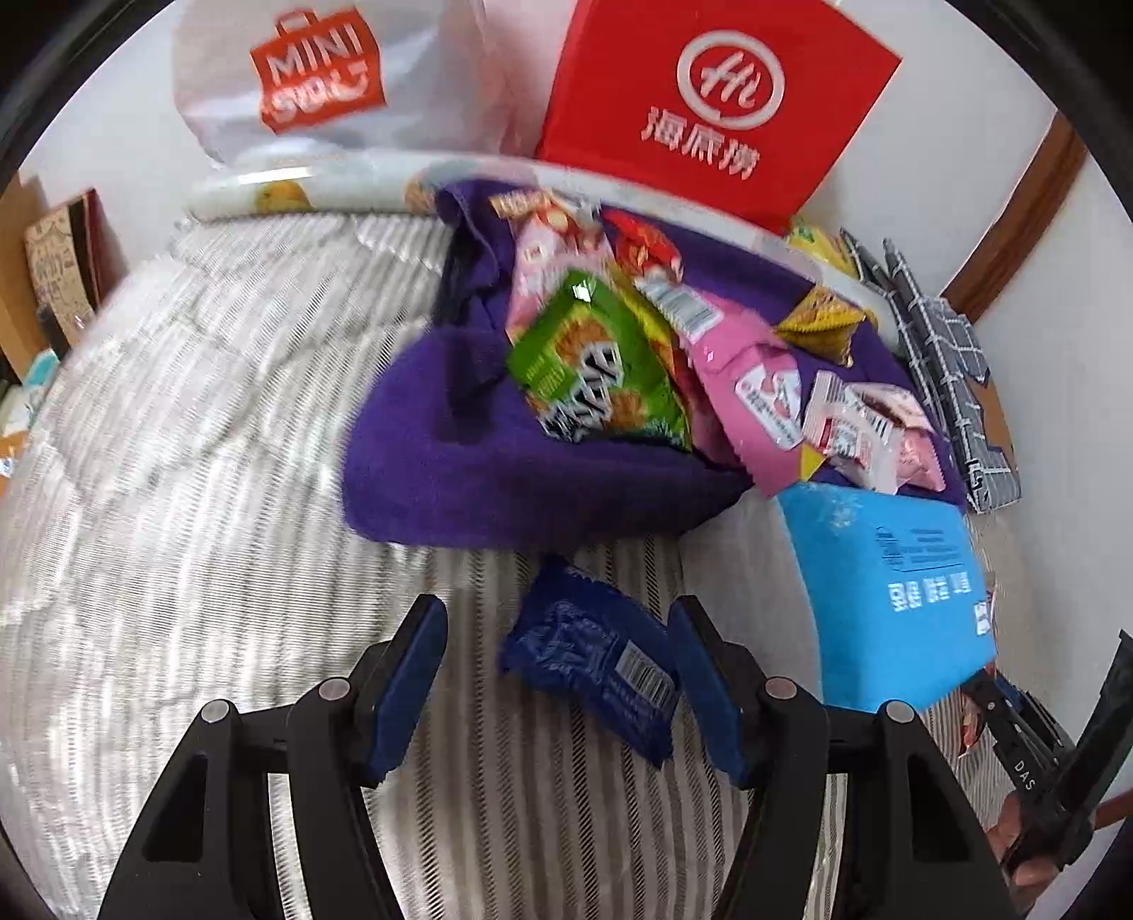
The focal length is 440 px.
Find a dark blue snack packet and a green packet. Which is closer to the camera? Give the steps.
Dark blue snack packet: pixel (580, 637), depth ≈ 11.5 cm
Green packet: pixel (588, 369), depth ≈ 13.6 cm
Depths: 11.5 < 13.6
Answer: dark blue snack packet
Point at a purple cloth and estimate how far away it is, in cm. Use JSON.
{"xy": [450, 461], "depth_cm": 11.4}
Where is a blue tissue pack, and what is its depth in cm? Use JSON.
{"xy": [891, 570], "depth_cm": 10.8}
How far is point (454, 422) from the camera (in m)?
0.127
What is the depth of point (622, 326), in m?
0.128
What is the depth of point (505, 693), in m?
0.122
